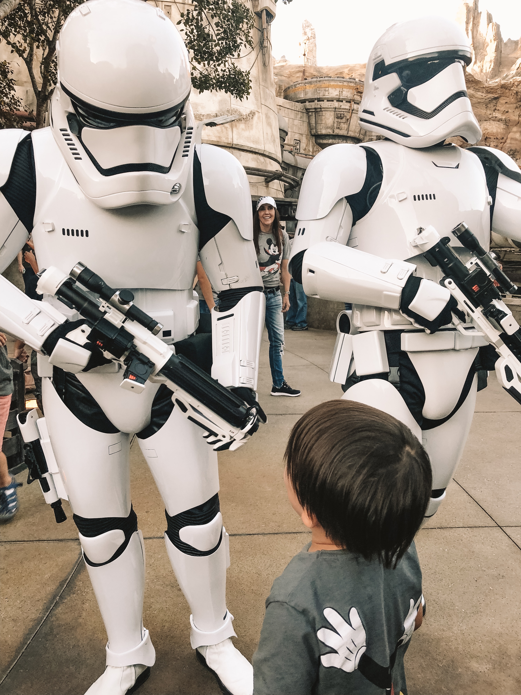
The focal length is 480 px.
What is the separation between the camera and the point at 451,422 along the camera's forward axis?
5.21ft

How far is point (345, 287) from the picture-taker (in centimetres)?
148

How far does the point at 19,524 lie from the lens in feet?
7.80

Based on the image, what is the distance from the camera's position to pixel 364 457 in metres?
0.65

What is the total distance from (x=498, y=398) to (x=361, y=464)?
4.24m

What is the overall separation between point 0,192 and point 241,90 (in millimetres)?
4535

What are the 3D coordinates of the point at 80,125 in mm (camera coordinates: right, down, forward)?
(-443, -547, 1171)

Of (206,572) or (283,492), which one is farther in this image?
(283,492)

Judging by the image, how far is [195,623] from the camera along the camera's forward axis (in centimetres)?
152

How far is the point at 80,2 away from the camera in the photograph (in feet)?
14.3

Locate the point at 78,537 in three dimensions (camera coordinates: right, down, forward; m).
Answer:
(-0.83, 0.87, 2.17)

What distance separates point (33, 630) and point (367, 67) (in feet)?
7.46

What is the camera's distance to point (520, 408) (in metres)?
4.06

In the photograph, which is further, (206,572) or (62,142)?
(206,572)

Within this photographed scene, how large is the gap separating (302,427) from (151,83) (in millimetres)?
892

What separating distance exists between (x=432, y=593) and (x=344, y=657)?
142cm

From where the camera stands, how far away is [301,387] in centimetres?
471

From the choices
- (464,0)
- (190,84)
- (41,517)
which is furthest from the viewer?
(464,0)

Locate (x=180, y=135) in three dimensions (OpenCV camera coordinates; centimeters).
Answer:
(-21, -56, 125)

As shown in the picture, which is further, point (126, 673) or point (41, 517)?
point (41, 517)

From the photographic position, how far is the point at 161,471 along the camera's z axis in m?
1.37

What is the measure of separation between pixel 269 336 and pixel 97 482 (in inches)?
112

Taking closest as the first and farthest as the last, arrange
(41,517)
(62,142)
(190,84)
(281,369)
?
(62,142) < (190,84) < (41,517) < (281,369)
